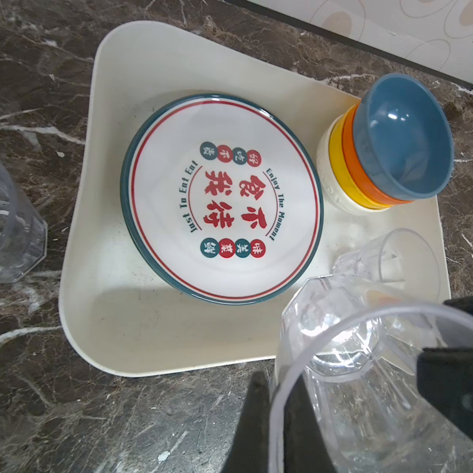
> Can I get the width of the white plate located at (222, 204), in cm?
approximately 19.7cm
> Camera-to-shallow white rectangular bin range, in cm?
approximately 23.3cm
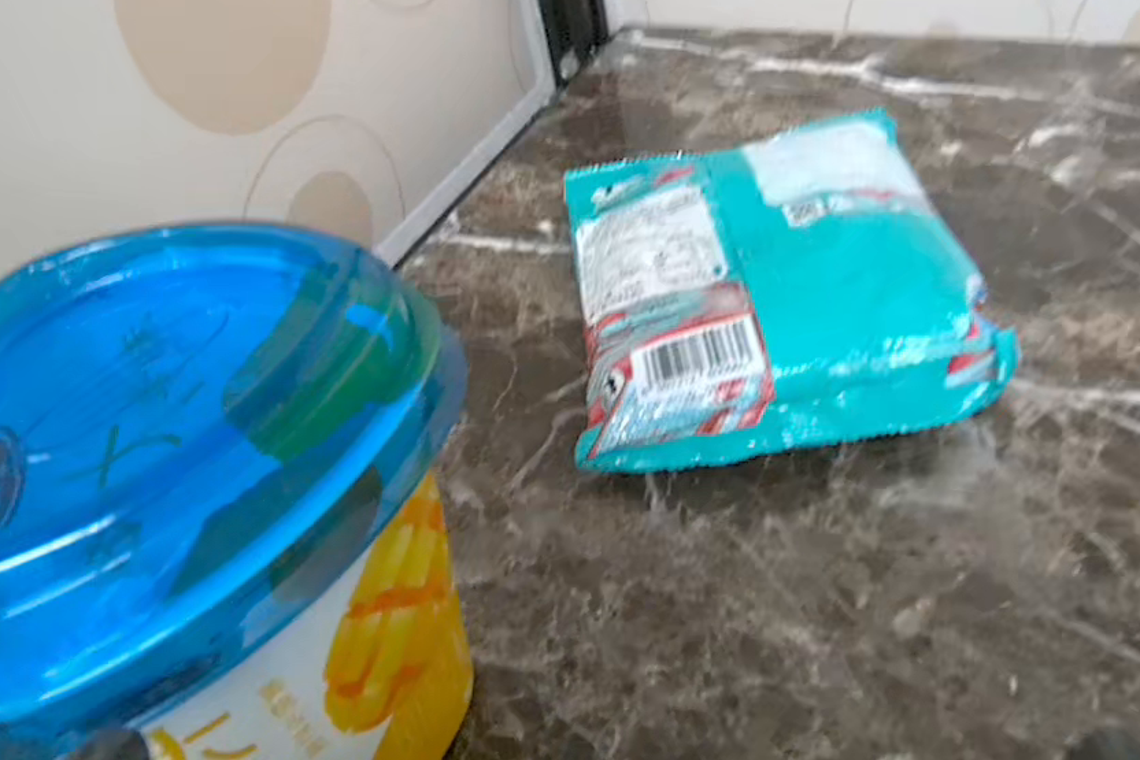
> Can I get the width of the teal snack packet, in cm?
approximately 11.7cm
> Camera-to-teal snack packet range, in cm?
approximately 27.4cm
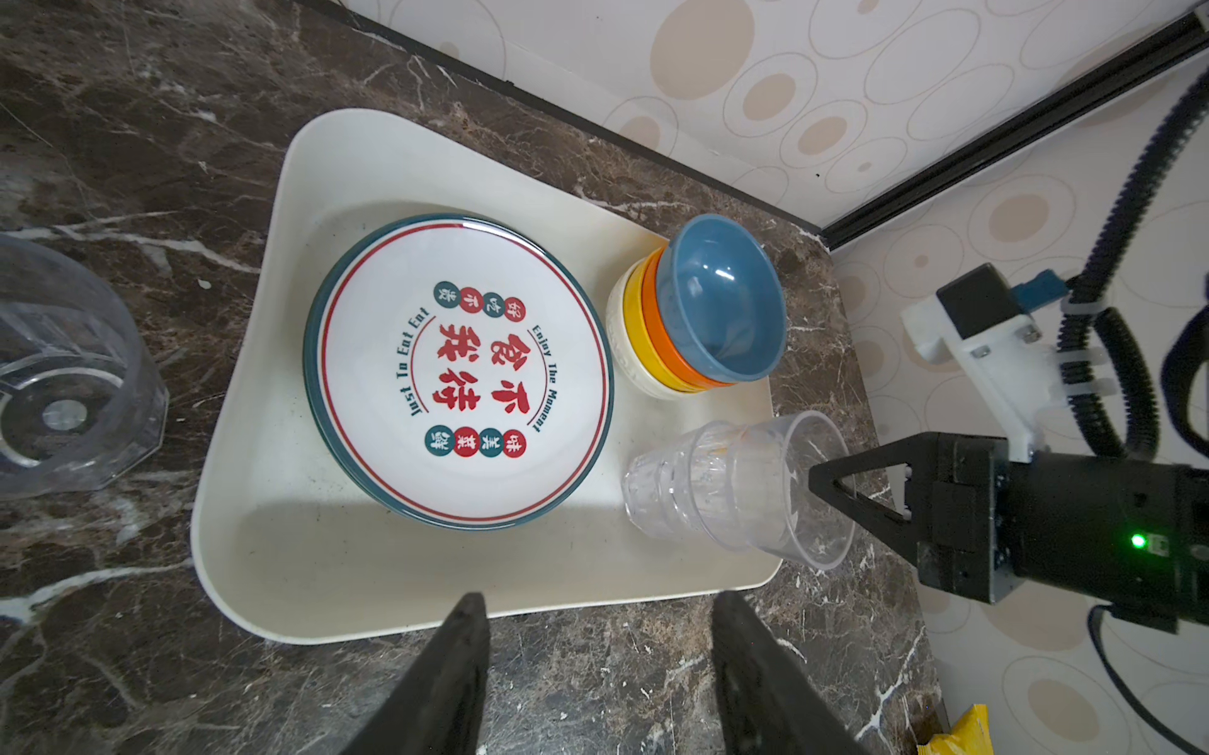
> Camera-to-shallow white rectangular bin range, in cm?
approximately 23.1cm
